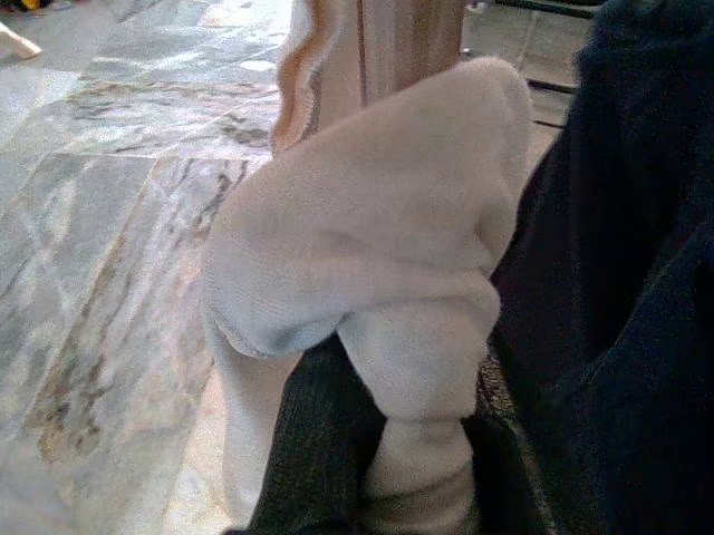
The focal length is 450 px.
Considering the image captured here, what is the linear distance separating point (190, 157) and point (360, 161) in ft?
3.844

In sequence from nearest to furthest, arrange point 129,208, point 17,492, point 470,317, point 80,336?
point 470,317, point 17,492, point 80,336, point 129,208

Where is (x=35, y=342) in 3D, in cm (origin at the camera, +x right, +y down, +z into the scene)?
(-62.3, 15.5, 87.2)

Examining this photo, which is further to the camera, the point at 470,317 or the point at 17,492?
the point at 17,492

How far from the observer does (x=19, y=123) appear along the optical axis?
1.228 meters

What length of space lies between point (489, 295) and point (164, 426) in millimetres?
843

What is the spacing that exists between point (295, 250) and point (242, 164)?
110.5 cm

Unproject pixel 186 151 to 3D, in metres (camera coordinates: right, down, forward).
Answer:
(-0.428, -0.283, 1.138)

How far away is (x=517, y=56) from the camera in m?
1.246

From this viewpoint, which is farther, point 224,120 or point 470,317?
point 224,120

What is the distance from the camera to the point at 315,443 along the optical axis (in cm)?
5.7

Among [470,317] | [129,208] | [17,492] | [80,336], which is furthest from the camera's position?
[129,208]

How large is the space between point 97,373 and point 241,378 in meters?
0.877

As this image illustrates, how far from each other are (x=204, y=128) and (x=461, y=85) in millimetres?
1239

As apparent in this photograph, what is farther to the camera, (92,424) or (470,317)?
(92,424)

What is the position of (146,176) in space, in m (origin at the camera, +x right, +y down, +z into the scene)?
(-0.510, -0.210, 1.096)

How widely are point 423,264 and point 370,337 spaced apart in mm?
12

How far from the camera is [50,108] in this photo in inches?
49.53

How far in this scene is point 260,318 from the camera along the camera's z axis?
65 mm

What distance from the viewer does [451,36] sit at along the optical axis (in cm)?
6.4

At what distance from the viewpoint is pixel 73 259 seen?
973 millimetres

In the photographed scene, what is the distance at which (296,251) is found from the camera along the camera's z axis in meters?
0.061

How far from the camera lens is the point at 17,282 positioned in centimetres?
94.8
